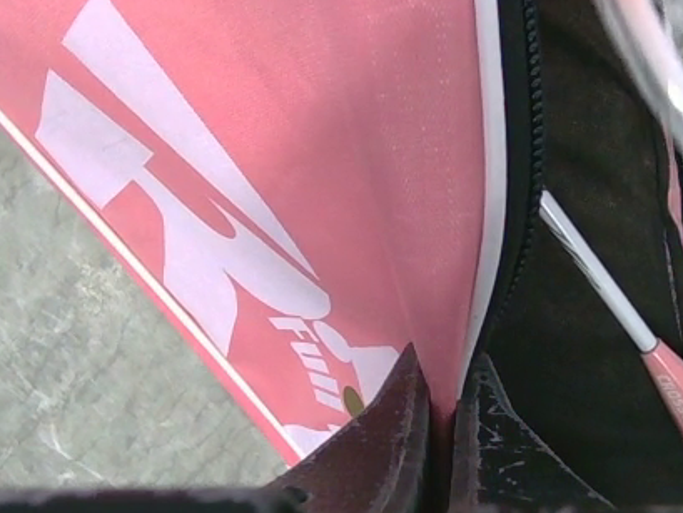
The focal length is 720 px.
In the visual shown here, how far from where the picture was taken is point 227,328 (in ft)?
0.82

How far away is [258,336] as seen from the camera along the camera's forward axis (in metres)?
0.24

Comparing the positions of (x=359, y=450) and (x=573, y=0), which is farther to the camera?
(x=573, y=0)

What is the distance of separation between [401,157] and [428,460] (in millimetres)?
45

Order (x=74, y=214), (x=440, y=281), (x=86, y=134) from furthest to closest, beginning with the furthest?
(x=74, y=214), (x=86, y=134), (x=440, y=281)

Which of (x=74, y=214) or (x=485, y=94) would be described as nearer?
(x=485, y=94)

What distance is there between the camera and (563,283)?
255 millimetres

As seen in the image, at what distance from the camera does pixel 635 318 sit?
25.6cm

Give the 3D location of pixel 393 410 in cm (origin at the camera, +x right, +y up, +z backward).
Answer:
(0.8, -2.3, -10.6)

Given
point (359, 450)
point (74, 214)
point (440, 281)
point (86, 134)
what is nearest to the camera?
point (359, 450)

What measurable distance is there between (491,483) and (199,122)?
0.549 ft

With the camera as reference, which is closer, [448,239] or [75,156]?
[448,239]

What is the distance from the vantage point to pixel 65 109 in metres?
0.24

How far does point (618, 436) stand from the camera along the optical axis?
0.27 metres

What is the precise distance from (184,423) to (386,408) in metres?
0.19

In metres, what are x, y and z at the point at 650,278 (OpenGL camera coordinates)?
(0.116, -0.008, -0.256)

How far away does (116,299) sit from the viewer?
0.27m

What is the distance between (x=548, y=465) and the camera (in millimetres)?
84

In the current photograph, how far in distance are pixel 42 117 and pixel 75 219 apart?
0.04m

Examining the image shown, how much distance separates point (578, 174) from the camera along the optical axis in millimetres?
248

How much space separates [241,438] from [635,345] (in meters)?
0.15

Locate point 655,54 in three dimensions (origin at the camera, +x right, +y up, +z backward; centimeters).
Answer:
(11.1, 7.3, -24.3)
